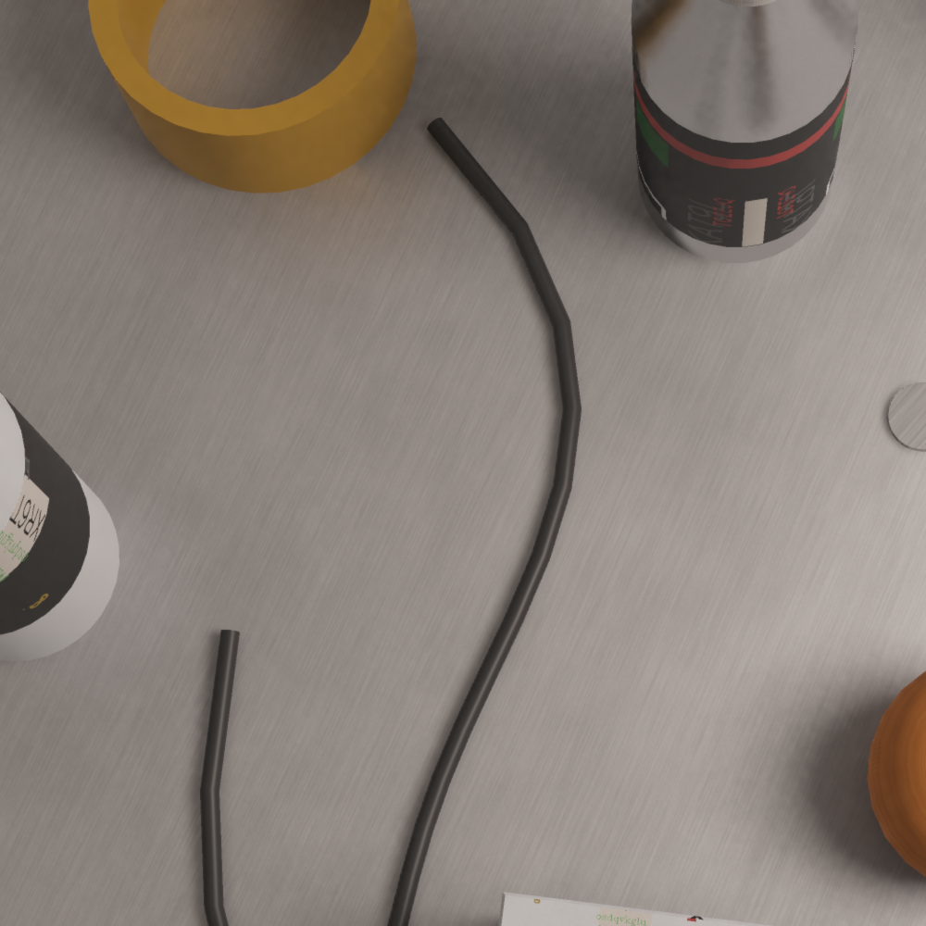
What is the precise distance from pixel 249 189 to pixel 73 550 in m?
0.138

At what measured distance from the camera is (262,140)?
2.469 ft

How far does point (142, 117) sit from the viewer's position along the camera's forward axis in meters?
0.769

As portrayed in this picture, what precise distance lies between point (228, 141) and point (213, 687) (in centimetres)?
15.9

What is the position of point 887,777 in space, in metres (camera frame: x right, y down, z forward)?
(0.113, 0.084, 0.692)

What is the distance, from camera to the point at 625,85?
79.4 centimetres

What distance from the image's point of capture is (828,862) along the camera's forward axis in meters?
0.732

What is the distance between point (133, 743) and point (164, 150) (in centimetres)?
18.0

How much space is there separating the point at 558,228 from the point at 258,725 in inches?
6.86

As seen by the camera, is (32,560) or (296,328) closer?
(32,560)

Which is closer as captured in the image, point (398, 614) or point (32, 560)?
point (32, 560)

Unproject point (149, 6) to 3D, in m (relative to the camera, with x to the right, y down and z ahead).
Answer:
(-0.097, -0.141, 0.802)

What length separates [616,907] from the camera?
0.656m

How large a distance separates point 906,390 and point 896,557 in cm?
5.0

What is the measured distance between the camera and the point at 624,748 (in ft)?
2.441

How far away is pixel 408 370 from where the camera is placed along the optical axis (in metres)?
0.777

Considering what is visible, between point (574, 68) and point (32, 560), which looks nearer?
point (32, 560)

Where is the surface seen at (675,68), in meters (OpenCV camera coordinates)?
(0.054, -0.101, 0.662)

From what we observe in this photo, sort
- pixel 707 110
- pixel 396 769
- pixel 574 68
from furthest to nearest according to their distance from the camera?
pixel 574 68, pixel 396 769, pixel 707 110

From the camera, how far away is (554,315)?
77.2 centimetres

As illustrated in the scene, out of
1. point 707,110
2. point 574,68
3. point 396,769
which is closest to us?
point 707,110

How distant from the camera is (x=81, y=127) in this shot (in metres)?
0.805

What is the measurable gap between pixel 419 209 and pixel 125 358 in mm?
100
